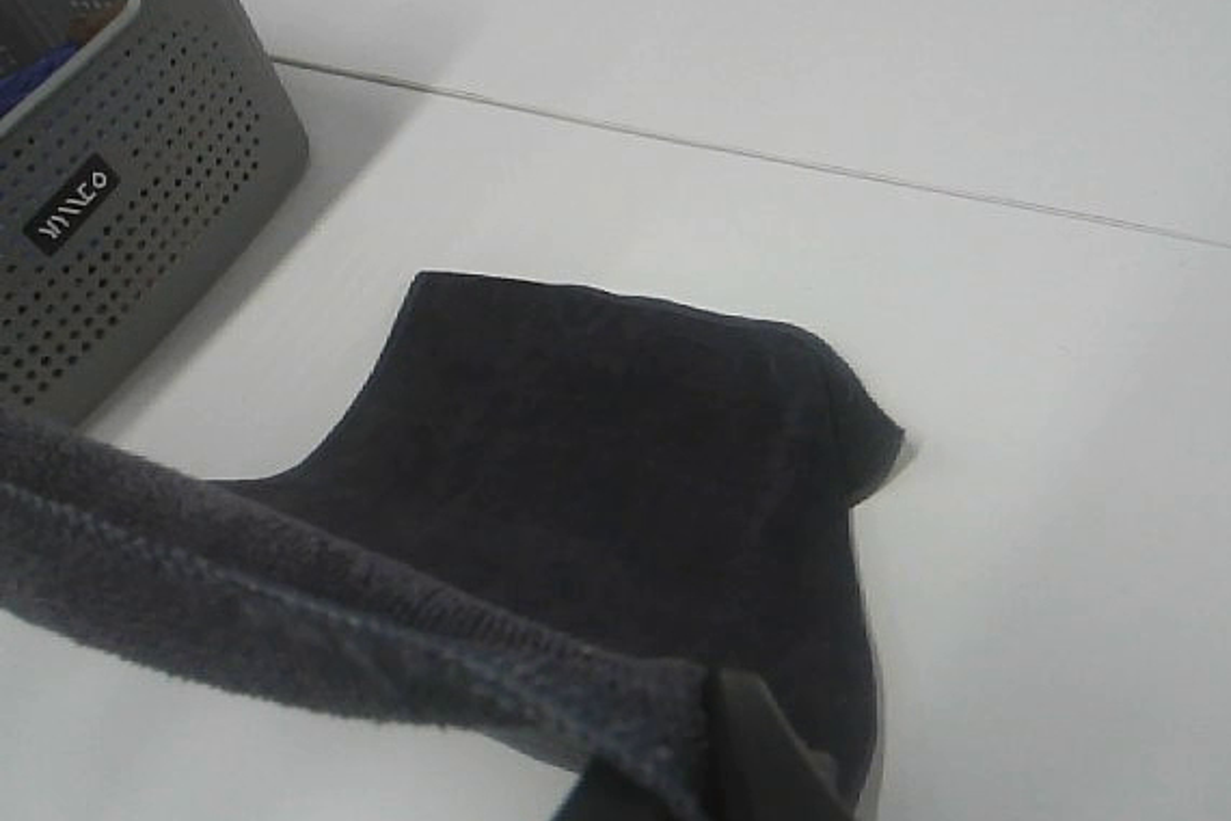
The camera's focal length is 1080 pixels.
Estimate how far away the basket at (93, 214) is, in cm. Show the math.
Physical size ≈ 14.1 cm
Edge pixels: (20, 108), (208, 284)
Size in pixels = sqrt((208 - 20)^2 + (284 - 108)^2) = 258 px
Depth = focal length * physical size / size in pixels = 1080 * 14.1 / 258 = 59.0 cm
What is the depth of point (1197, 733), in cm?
42.0
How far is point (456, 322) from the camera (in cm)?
57.6
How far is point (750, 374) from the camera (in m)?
0.526
